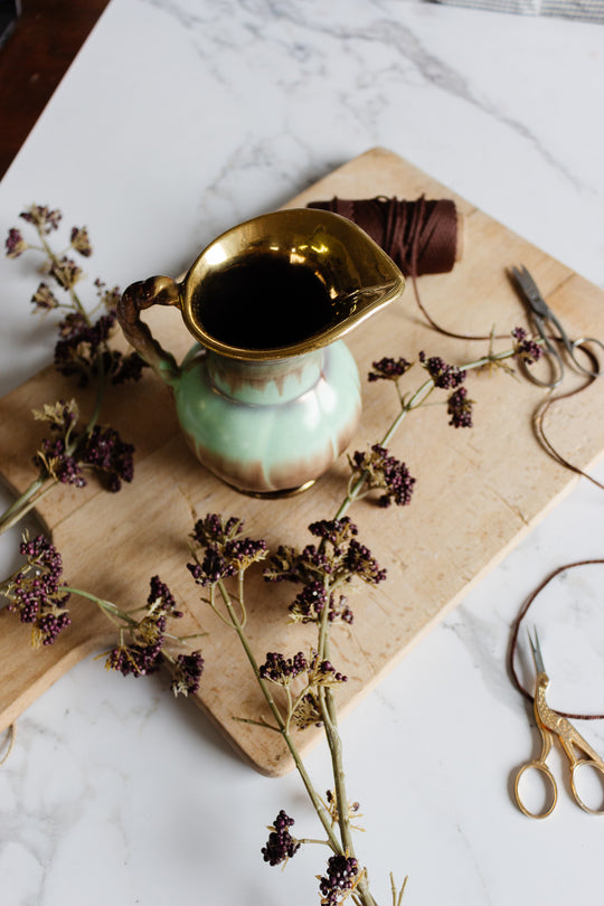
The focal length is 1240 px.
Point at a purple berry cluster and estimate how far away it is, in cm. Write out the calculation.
Location: (324, 569)
Edge pixels: (290, 605), (359, 543)
Apparent span = √((359 − 290)² + (605 − 543)²) = 93 px
Actual span ≈ 4.8 cm
Depth = focal length × actual span / apparent span = 1240 × 4.8 / 93 = 64.0 cm
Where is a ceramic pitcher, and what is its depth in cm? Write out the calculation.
Location: (267, 345)
Edge pixels: (229, 483), (305, 210)
Apparent span = √((305 − 229)² + (483 − 210)²) = 283 px
Actual span ≈ 14.3 cm
Depth = focal length × actual span / apparent span = 1240 × 14.3 / 283 = 62.7 cm
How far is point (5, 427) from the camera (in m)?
0.721
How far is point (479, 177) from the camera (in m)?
0.882
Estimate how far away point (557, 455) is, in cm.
71.5
